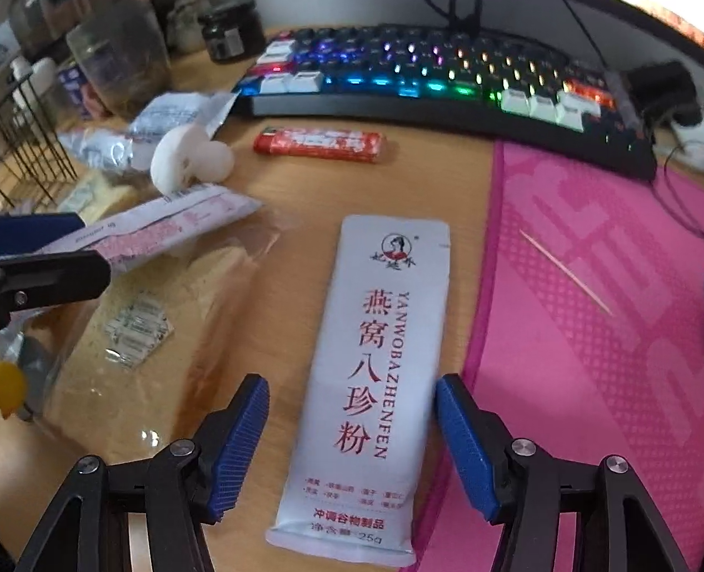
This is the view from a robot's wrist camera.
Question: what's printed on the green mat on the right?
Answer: the mat is pink, with lighter pink shapes on it

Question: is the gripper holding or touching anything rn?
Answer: not clearly holding anything; jaws are open around a white sachet, right one may be touching it

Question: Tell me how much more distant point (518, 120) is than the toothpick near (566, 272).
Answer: around 0.032 metres

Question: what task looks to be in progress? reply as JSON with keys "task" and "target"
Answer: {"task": "probably picking up a packet from the desk", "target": "white sachet with red Chinese text"}

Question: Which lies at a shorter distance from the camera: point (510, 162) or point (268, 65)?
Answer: point (510, 162)

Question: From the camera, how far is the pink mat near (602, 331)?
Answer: around 0.124 metres

